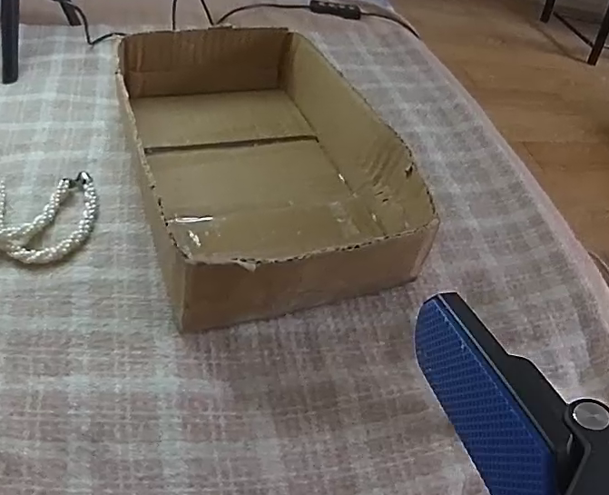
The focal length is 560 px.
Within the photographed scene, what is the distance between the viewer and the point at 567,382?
35.1cm

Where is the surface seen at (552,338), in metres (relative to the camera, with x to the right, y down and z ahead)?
(0.179, 0.071, 0.372)

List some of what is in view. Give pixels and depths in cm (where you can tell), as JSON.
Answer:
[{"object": "open cardboard box", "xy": [275, 159], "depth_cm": 44.0}, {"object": "cable", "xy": [248, 9]}]

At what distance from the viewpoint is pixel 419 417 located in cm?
31.1

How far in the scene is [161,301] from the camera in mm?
332

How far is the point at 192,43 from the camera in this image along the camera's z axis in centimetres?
45.3

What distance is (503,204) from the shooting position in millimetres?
455

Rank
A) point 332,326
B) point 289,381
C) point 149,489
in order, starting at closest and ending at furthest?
point 149,489 → point 289,381 → point 332,326

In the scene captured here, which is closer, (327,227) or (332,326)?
(332,326)

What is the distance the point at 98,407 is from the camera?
27.4 cm

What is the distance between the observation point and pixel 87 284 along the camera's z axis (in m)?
0.325

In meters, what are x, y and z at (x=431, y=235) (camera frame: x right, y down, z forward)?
(0.078, -0.005, 0.337)

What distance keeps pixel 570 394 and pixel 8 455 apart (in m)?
0.340

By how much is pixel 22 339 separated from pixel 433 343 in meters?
0.257

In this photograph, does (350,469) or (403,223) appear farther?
(403,223)

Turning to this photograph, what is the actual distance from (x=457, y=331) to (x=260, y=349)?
0.233 meters

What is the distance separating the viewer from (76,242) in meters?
0.340

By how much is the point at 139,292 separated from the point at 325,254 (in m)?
0.118
